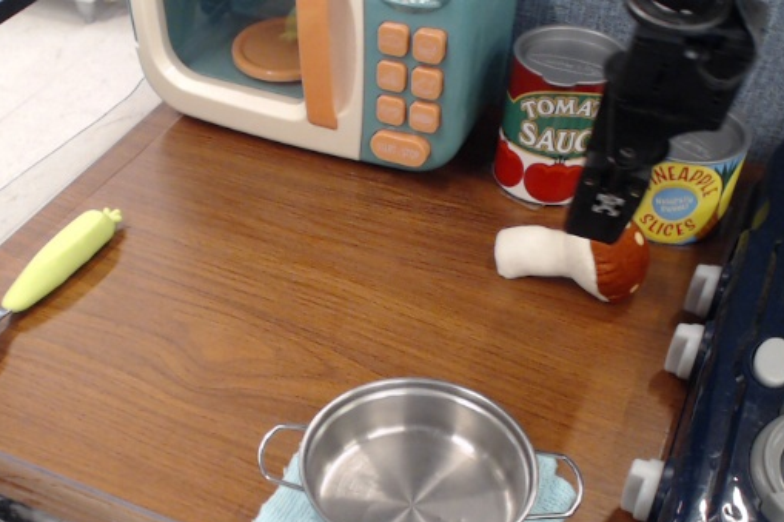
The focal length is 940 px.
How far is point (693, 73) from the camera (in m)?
0.383
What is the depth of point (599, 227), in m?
0.442
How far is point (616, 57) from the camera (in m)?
0.445
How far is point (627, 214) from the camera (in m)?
0.421
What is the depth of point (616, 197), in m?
0.402
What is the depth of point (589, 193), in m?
0.415
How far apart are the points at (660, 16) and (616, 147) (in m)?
0.052
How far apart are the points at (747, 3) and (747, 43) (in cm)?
2.3
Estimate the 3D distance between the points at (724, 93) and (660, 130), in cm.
2.8
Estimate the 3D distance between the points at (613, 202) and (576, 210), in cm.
2.7
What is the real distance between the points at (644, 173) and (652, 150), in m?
0.014
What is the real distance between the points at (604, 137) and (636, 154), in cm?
9.0
